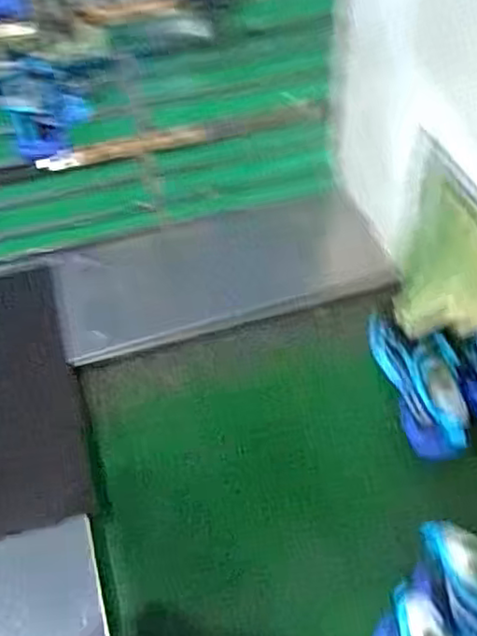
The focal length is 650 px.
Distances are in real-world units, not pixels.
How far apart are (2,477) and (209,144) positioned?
31.76 inches

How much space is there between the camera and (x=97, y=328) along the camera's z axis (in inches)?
38.92

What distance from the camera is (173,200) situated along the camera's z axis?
4.459ft

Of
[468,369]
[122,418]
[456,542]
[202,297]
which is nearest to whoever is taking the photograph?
[456,542]

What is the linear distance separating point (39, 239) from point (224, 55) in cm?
52.4

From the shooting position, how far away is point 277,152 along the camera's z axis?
1.41 meters

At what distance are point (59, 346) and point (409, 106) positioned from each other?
0.78 m

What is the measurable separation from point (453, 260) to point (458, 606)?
44.2 centimetres

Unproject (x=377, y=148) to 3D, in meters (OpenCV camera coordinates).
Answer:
(0.289, -0.349, 1.351)

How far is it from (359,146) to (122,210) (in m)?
0.51

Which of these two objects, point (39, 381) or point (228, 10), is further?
point (228, 10)

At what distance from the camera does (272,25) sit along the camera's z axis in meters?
1.21

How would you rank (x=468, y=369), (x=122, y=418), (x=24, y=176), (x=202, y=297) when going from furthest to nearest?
(x=24, y=176) > (x=202, y=297) > (x=122, y=418) > (x=468, y=369)

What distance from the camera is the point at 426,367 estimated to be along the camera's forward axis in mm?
786

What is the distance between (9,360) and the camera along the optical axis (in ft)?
3.33

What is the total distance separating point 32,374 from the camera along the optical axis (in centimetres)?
99.5

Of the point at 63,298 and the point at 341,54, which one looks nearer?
the point at 63,298

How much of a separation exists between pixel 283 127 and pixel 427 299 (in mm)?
635

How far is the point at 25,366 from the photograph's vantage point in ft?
3.28

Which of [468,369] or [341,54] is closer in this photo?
[468,369]

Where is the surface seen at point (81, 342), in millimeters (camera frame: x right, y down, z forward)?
(-234, 37, 972)

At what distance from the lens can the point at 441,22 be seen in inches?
41.78

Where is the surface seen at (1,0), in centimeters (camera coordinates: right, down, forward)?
(-32.7, -43.7, 91.3)
